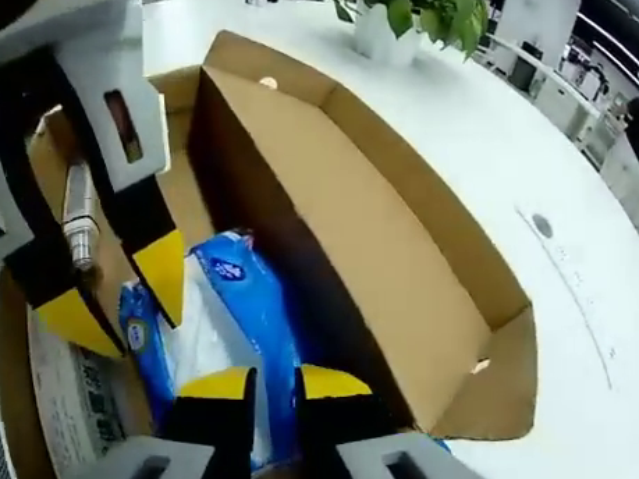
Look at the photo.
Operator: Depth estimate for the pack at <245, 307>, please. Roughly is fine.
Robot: 13 cm
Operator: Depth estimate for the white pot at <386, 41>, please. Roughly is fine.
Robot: 47 cm
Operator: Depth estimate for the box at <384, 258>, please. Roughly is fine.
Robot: 15 cm
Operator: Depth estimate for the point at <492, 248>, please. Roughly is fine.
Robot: 20 cm
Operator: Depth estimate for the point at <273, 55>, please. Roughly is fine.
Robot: 24 cm
